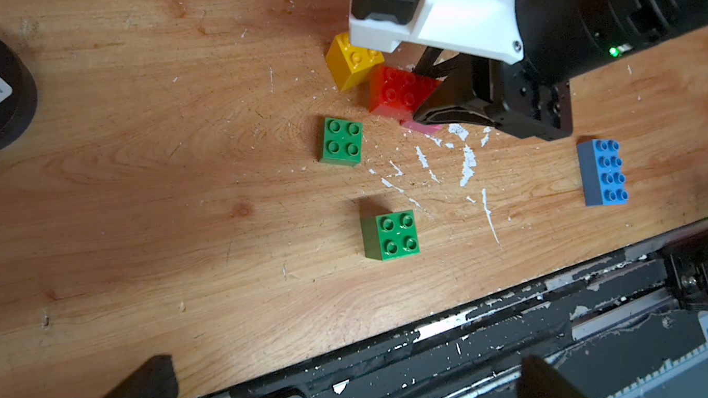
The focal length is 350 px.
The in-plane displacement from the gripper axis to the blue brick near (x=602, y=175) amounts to 25.8 cm to the right and 6.9 cm down.
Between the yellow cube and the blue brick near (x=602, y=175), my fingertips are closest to the yellow cube.
